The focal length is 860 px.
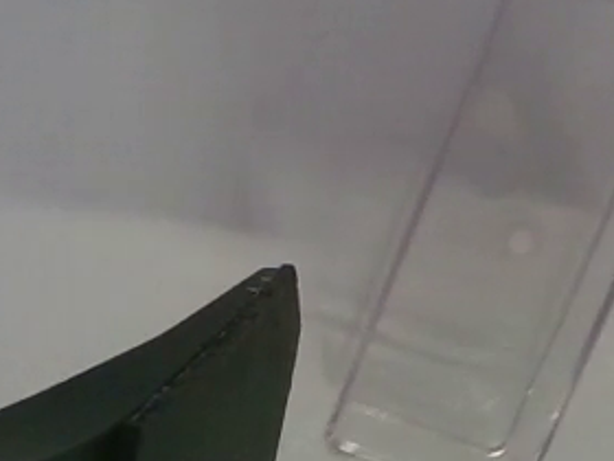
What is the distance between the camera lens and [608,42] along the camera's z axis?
148 millimetres

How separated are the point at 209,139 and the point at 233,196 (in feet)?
0.037

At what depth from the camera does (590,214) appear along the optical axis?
15.6cm

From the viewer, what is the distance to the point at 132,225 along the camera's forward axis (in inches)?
6.61

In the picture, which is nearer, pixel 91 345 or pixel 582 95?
pixel 582 95

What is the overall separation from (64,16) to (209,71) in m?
0.027

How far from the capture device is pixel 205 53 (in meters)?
0.158

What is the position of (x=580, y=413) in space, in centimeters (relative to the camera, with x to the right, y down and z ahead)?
(5.4, 3.6, 16.5)

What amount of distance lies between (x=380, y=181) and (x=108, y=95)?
0.169ft

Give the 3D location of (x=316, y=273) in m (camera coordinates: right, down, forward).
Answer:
(0.002, 0.008, 0.165)

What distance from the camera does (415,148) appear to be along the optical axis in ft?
0.517

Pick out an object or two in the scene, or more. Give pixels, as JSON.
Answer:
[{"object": "clear lid", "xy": [525, 216]}]

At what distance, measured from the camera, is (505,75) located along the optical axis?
152 millimetres

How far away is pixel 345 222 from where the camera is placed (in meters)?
0.162

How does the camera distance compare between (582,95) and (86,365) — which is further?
(86,365)

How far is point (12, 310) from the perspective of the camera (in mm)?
174

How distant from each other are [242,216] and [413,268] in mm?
33
